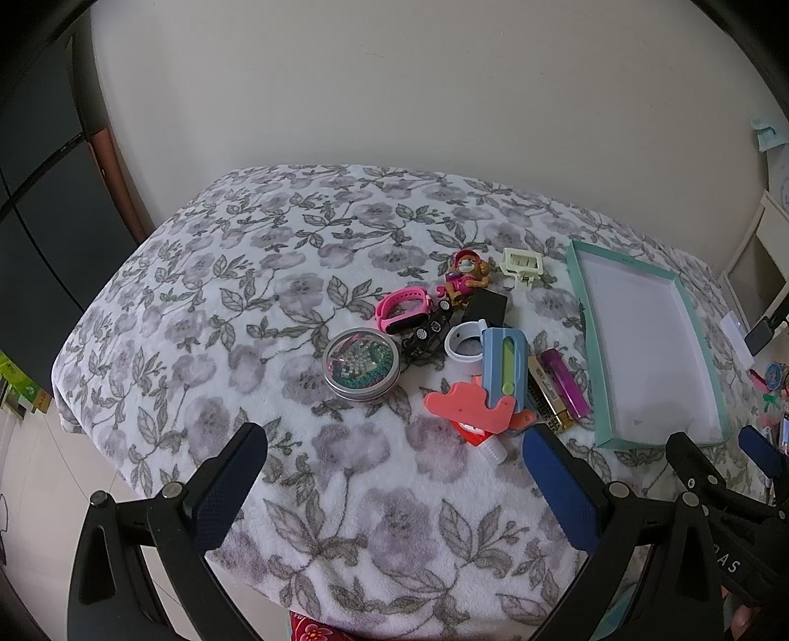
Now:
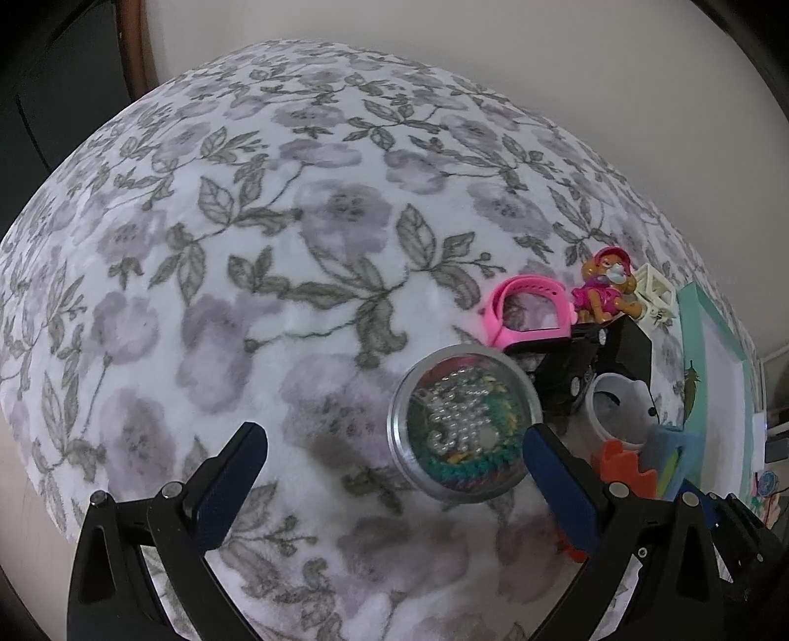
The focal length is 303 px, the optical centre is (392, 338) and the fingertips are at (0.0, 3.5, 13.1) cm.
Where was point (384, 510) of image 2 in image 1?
[333, 420]
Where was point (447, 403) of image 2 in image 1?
[349, 356]
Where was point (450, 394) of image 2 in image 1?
[350, 352]
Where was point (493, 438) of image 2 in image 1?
[372, 365]
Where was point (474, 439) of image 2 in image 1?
[362, 367]
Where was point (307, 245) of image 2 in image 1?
[283, 311]
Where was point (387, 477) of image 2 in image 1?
[334, 403]
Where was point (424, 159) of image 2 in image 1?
[341, 246]
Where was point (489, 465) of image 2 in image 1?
[371, 376]
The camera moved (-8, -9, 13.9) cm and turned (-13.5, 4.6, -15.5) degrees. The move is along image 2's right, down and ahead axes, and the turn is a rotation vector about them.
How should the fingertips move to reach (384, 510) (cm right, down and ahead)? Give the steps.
Match in image 1: (333, 420)
Lens distortion: too large to triangulate
Depth ≈ 12.8 cm
Right of the camera ≈ -0.4 cm
Down from the camera ≈ 8.2 cm
From the fingertips = (right, down, depth) − fingertips = (-0.4, 8.2, 12.8) − (0.0, 3.5, 13.1) = (-0.4, 4.7, -0.3) cm
Is that point where the fingertips would close? no
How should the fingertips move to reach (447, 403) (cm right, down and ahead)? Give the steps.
Match in image 1: (349, 356)
Lens distortion: small
Without the rotation = (349, 356) rotated by (13.5, -4.6, 15.5) degrees = (329, 269)
Parallax in y = 269 − 403 = -134 px
Pixels from centre = 269 − 338 = -69 px
Depth = (focal length × move down − pixels from centre × move ahead) / parallax = (303 × (-9) − (-69) × 13.9) / (-134) = (-2727 − (-959.1)) / (-134) = -1767.9 / (-134) = 13.2 cm
Right of the camera = (x − centre x) × depth / focal length = (447 − 392) × 13.2 / 303 = 2.4 cm
Down from the camera = (y − centre y) × depth / focal length = (403 − 338) × 13.2 / 303 = 2.8 cm
From the fingertips = (right, down, depth) − fingertips = (2.4, 2.8, 13.2) − (0.0, 3.5, 13.1) = (2.4, -0.7, 0.1) cm
Is that point where the fingertips would close? maybe
